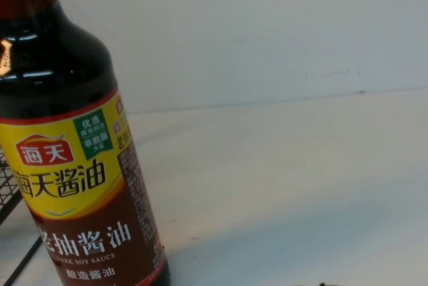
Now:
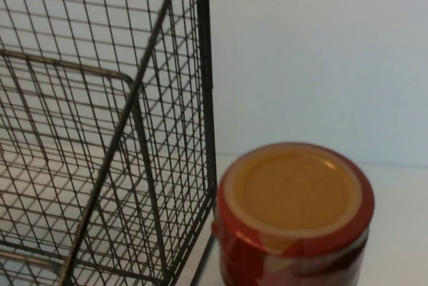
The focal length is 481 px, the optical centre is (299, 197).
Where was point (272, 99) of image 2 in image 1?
[133, 57]
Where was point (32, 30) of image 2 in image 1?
out of view
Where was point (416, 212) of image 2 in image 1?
[268, 125]
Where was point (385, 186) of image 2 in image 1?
[244, 115]
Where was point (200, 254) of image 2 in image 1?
hidden
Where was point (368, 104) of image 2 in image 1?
[213, 46]
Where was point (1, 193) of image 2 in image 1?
out of view
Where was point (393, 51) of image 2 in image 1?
out of view
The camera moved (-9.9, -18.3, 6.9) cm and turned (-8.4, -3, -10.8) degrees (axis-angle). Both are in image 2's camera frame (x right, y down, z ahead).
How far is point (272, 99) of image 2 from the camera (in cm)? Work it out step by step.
Same point in image 1: (133, 57)
Lens distortion: small
Corrected for the turn = (133, 57) rotated by (8.4, 3, 10.8) degrees = (189, -49)
Parallax in y = -49 − 99 = -148 px
Pixels from centre = -49 − 197 = -246 px
Depth = (focal length × move down − pixels from centre × move ahead) / parallax = (481 × (-18.3) − (-246) × 6.9) / (-148) = (-8802.3 − (-1697.4)) / (-148) = -7104.9 / (-148) = 48.0 cm
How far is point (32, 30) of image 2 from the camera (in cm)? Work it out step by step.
Same point in image 1: out of view, so can't triangulate
Estimated depth ≈ 39.6 cm
